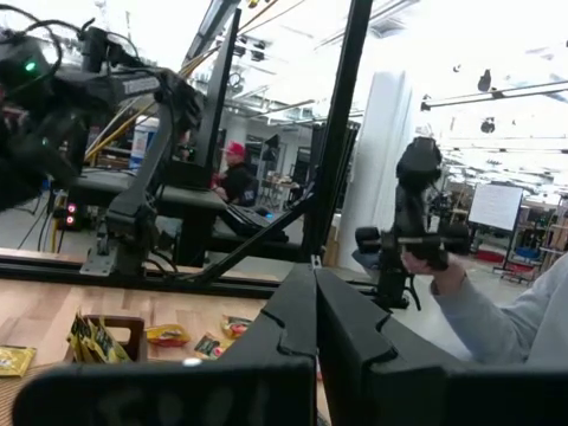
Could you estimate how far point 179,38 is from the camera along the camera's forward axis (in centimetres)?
423.0

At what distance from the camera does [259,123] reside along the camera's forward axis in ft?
17.28

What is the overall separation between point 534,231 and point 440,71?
2288 mm

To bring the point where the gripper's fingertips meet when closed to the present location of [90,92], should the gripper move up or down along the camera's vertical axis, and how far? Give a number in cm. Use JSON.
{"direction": "up", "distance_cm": 18.7}

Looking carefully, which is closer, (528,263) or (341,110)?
(341,110)

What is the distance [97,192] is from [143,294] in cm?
37.7

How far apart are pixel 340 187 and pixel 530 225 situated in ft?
15.95

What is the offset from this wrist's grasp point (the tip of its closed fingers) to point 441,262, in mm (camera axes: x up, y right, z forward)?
(-57, 237, 488)

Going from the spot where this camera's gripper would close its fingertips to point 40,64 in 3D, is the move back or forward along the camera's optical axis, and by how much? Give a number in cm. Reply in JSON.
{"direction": "forward", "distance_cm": 35.7}

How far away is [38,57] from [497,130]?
5.12 meters

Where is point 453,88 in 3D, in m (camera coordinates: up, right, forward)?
(1.439, 1.957, 4.411)

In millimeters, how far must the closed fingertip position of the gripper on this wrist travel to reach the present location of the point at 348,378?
41

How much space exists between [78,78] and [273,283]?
21.17 inches

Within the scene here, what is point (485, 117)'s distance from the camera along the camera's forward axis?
4.59 m

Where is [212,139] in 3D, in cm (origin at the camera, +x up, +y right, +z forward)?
(22.8, -22.1, 118.5)

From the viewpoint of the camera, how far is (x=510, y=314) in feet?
2.11

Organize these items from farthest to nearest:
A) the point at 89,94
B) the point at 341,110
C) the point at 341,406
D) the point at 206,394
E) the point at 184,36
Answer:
the point at 184,36
the point at 341,110
the point at 89,94
the point at 341,406
the point at 206,394

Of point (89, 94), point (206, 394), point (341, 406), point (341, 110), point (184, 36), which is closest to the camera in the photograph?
point (206, 394)

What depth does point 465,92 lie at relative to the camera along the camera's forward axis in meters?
4.37

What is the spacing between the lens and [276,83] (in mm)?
4923

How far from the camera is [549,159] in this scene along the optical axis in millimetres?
4600

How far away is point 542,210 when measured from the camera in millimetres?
4737

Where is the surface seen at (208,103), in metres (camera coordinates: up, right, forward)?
(0.334, -0.230, 1.170)

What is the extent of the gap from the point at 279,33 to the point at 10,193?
453.1cm

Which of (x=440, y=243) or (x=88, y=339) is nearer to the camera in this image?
(x=88, y=339)

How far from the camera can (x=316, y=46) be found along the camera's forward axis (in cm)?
445.2

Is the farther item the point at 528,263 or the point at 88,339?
the point at 528,263
